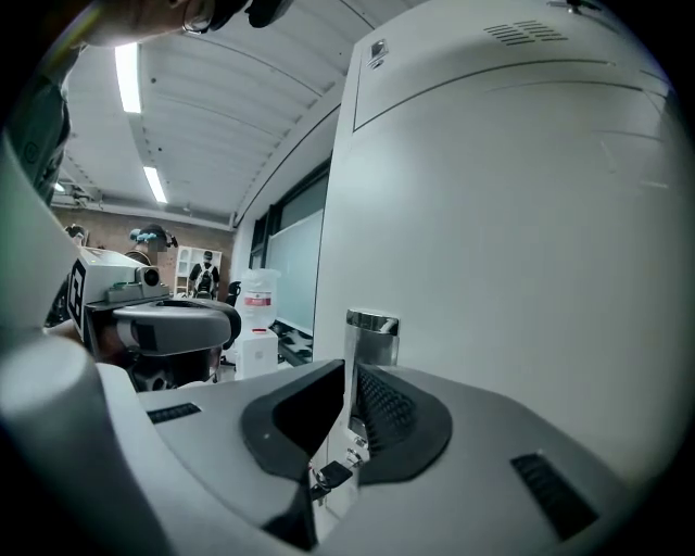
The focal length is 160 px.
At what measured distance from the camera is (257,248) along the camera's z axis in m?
2.688

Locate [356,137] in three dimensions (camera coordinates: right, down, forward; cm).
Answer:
(0.6, -13.8, 13.2)

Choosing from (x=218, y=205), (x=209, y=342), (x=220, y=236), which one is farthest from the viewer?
(x=220, y=236)

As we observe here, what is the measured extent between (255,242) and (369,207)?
11.615 feet

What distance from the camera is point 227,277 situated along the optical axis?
10.702 ft

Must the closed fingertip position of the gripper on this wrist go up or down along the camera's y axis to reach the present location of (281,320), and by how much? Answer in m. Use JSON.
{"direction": "down", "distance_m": 0.479}

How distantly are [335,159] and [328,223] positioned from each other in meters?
0.076

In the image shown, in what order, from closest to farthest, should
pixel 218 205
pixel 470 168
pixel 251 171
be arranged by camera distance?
pixel 470 168
pixel 251 171
pixel 218 205

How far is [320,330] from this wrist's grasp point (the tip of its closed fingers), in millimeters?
36

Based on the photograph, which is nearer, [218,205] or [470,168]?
[470,168]

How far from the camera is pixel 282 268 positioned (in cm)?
197.2

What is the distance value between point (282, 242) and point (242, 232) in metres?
1.561

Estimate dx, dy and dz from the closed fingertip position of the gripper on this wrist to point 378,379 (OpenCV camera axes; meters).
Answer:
(0.022, 0.001, -0.028)

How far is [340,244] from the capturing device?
5.20 inches

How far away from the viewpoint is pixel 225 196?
8.163 feet

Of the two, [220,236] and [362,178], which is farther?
[220,236]

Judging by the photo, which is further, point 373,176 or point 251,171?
point 251,171

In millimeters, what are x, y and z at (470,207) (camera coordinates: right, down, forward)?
(62, -36, 69)

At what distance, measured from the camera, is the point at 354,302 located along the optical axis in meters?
0.117

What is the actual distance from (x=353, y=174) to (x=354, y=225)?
50 mm

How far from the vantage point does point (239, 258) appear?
2.839 metres

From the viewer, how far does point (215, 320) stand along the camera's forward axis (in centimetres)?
9.2

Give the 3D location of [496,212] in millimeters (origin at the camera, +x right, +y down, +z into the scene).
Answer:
(70, -32, 60)

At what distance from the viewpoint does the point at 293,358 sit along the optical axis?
5.308 ft

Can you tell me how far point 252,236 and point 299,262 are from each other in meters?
2.077

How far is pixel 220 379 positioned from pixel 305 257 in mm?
1803

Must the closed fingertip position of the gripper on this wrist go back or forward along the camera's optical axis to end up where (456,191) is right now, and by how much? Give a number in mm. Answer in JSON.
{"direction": "back", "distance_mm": 32}
